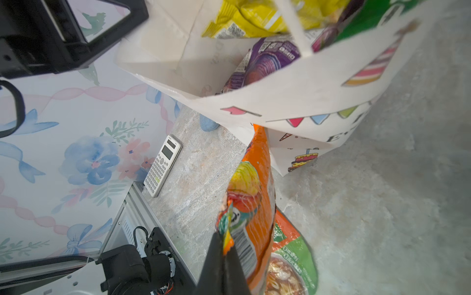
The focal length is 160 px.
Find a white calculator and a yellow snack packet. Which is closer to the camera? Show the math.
White calculator: pixel (169, 152), depth ~ 49.6 cm
Yellow snack packet: pixel (246, 19), depth ~ 15.5 cm
Comparison: 15.5 < 49.6
Closer to the camera: yellow snack packet
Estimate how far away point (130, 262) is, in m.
0.30
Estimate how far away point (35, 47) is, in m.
0.11
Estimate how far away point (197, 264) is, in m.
0.35
